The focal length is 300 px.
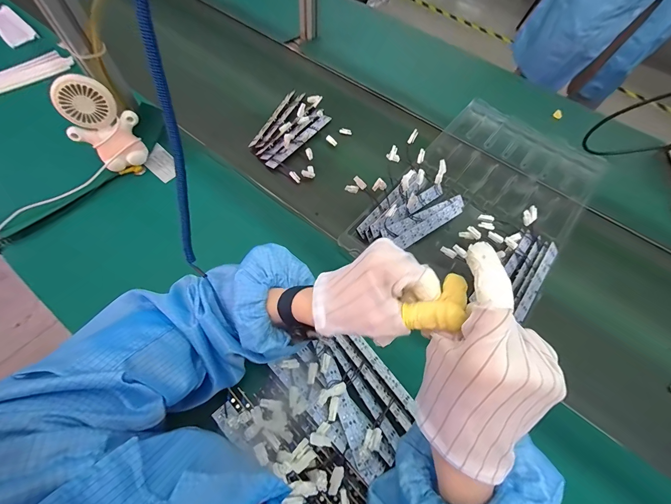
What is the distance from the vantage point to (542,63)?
1.15 meters

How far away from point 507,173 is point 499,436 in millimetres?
572

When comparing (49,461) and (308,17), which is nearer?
(49,461)

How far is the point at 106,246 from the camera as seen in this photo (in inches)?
24.27

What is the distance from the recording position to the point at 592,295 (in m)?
0.55

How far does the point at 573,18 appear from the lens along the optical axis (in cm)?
100.6

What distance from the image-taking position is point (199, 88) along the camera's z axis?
53.9 centimetres

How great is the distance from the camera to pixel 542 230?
561mm

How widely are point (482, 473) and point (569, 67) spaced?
1.46 metres

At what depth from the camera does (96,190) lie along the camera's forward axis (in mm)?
543

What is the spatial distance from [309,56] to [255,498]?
90.7 centimetres

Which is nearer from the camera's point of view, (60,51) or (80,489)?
(80,489)

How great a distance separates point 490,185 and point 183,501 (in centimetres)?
65.3

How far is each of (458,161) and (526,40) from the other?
3.149 feet

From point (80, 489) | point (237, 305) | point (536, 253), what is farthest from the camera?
point (536, 253)

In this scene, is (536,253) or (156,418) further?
(536,253)

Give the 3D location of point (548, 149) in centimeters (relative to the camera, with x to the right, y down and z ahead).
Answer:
(46.4, -22.2, 64.8)

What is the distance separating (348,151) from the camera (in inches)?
24.97

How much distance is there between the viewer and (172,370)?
0.985 feet

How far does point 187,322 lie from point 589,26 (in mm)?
1485

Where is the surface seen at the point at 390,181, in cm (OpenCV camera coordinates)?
(10.4, -13.4, 56.4)

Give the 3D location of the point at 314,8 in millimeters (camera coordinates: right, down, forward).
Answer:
(-53, -612, 752)

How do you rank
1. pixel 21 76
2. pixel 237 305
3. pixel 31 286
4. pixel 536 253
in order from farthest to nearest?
pixel 21 76, pixel 31 286, pixel 536 253, pixel 237 305
